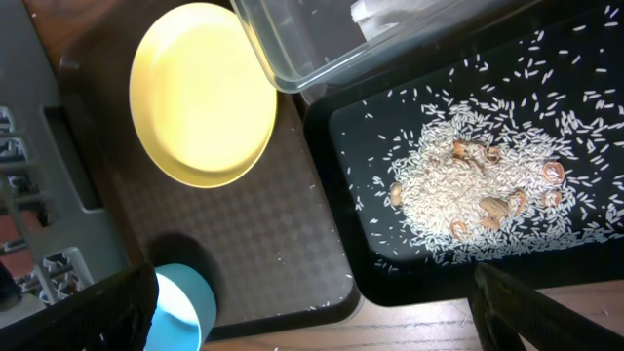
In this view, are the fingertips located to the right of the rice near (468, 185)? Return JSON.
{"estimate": false}

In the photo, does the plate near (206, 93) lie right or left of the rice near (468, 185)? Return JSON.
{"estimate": "left"}

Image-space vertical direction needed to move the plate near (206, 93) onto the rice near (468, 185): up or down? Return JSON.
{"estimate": "down"}

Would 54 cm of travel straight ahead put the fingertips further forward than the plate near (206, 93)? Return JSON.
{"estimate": true}

